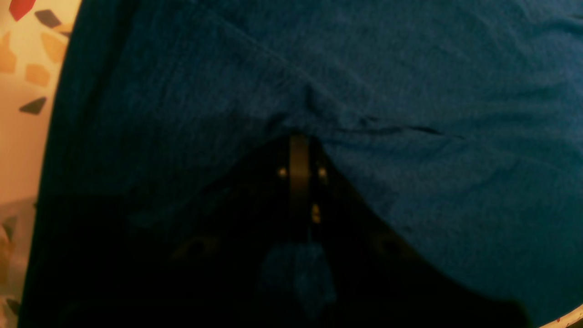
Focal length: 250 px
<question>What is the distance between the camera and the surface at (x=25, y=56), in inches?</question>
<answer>3.4 inches.</answer>
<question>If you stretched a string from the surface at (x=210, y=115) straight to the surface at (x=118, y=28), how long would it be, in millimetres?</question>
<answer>46 millimetres.</answer>
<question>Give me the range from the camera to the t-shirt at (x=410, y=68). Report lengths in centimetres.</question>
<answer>13.3 centimetres.</answer>
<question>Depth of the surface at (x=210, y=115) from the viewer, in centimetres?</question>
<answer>11.3 centimetres.</answer>
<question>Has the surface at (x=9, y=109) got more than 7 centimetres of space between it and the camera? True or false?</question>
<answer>True.</answer>
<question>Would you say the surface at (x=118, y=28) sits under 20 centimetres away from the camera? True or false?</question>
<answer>True.</answer>
